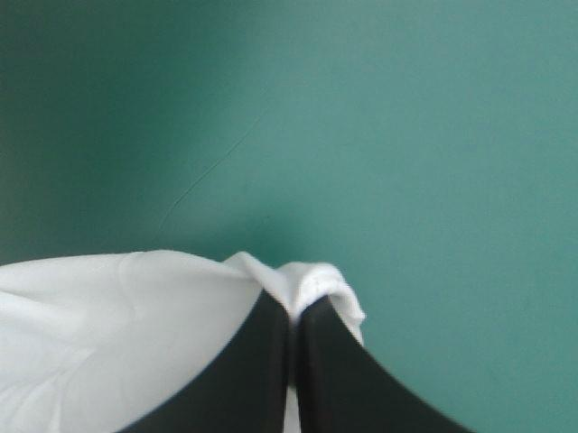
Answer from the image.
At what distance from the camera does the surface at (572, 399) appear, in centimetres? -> From where the picture was taken, the surface at (572, 399) is about 24.9 centimetres away.
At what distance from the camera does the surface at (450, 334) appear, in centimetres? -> From where the picture was taken, the surface at (450, 334) is about 25.0 centimetres away.
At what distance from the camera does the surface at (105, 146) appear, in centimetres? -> From where the picture was taken, the surface at (105, 146) is about 25.3 centimetres away.
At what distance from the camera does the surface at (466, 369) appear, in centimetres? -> From where the picture was taken, the surface at (466, 369) is about 24.9 centimetres away.
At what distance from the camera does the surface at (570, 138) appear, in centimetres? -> From where the picture was taken, the surface at (570, 138) is about 26.3 centimetres away.
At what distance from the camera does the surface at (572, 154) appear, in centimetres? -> From where the picture was taken, the surface at (572, 154) is about 26.2 centimetres away.
